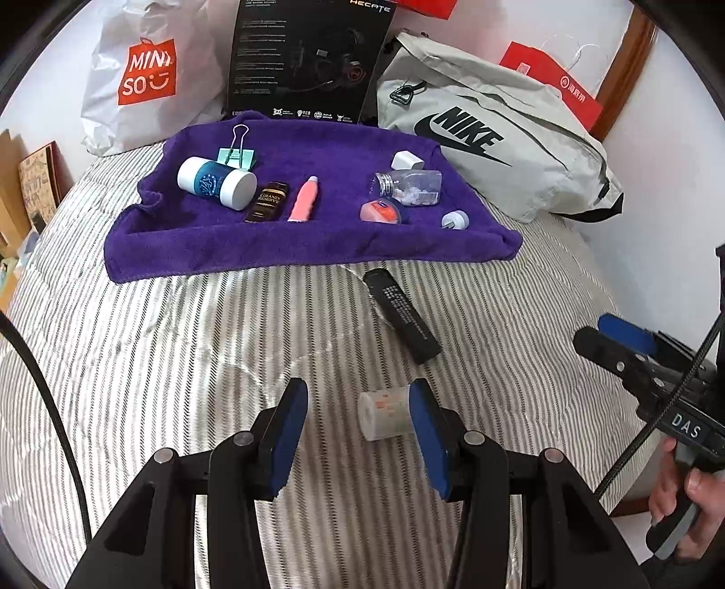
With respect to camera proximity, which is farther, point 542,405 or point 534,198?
point 534,198

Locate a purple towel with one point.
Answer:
(317, 254)

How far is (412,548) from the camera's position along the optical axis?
122 millimetres

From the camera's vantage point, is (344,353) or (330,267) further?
(330,267)

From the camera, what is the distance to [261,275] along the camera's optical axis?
0.197 metres

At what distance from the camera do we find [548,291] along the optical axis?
0.925ft

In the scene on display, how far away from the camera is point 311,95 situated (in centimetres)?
31.4

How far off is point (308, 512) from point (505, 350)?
0.197 meters

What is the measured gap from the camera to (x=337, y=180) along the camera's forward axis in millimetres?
274

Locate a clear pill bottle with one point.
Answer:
(410, 187)

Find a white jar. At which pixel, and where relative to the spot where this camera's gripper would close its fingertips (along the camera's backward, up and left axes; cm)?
(216, 182), offset (-6.3, 14.5, 11.9)

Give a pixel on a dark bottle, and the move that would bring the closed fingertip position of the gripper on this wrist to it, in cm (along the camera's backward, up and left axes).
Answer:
[268, 202], offset (-8.8, 13.2, 7.8)

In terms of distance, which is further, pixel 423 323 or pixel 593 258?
pixel 593 258

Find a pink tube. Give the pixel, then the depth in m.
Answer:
(305, 200), 0.228 m

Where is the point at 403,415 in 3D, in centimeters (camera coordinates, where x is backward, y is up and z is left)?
(-13.9, -5.3, -2.4)

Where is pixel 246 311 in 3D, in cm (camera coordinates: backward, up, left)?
(-18.1, 0.2, 7.7)

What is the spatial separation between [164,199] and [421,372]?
0.843 feet

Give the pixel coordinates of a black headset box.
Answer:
(313, 59)

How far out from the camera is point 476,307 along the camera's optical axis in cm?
23.3

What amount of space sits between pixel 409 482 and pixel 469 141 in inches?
15.39

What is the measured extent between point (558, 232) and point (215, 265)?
51.8cm

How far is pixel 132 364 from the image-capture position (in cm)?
13.8

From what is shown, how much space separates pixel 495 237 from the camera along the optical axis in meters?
0.234
